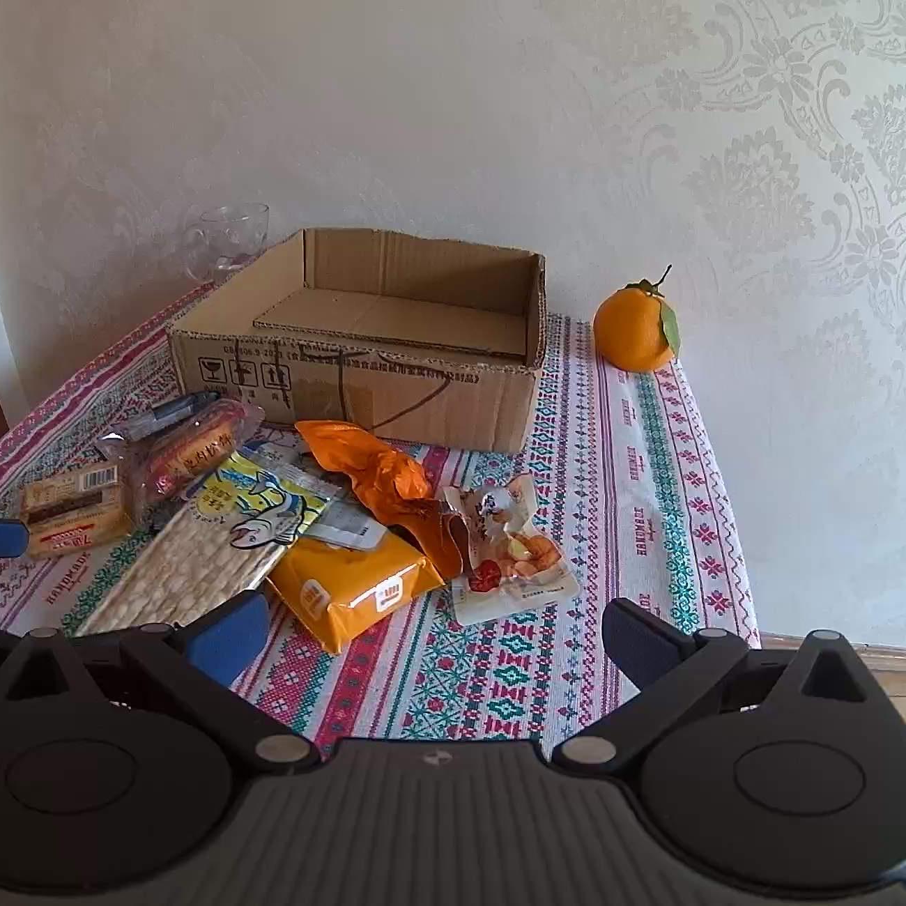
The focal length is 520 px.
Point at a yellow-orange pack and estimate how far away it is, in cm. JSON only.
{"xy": [340, 589], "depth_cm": 22.0}
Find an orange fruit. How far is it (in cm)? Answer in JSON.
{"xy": [634, 322], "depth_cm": 43.8}
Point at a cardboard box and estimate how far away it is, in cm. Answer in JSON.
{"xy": [405, 338], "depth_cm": 45.4}
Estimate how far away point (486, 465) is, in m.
0.343
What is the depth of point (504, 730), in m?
0.207
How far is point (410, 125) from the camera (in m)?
0.448
